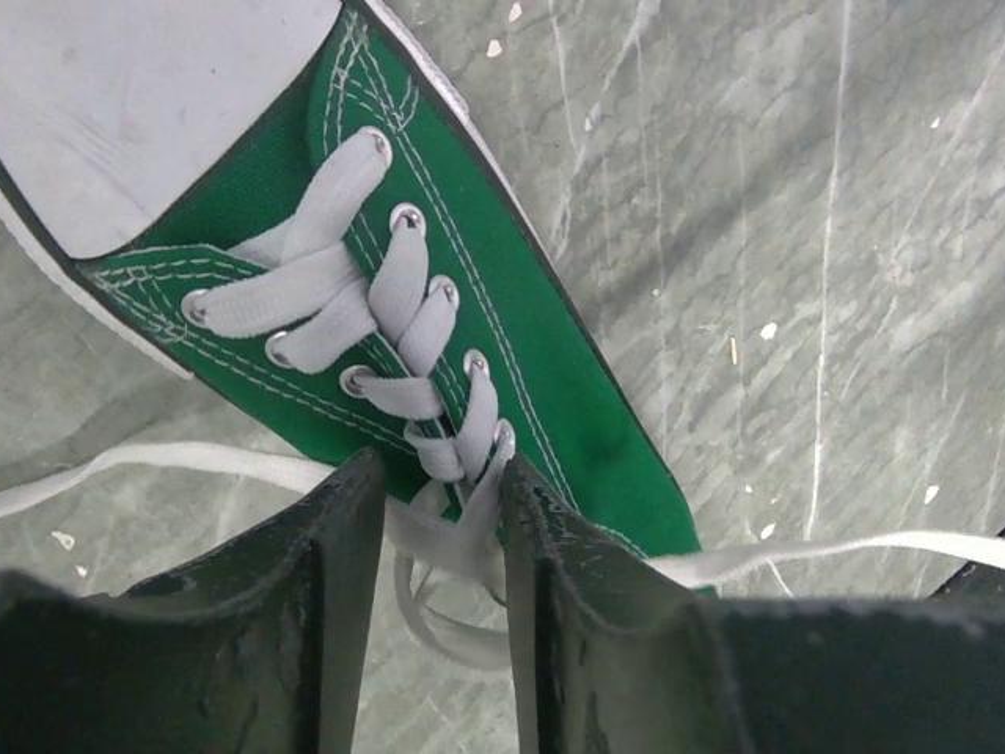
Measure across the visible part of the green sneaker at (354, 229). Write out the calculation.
Actual size ≈ 8.6 cm
Edges: (177, 370), (476, 133)
Apparent size = √((476 − 177)² + (370 − 133)²) = 382 px
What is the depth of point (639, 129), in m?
0.20
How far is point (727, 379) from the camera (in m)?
0.25
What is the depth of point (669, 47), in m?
0.20
